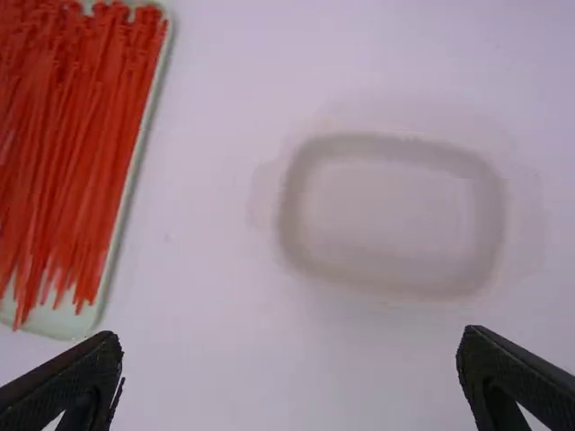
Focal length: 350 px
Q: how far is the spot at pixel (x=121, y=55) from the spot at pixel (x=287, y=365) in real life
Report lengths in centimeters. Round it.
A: 37 cm
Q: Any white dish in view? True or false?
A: true
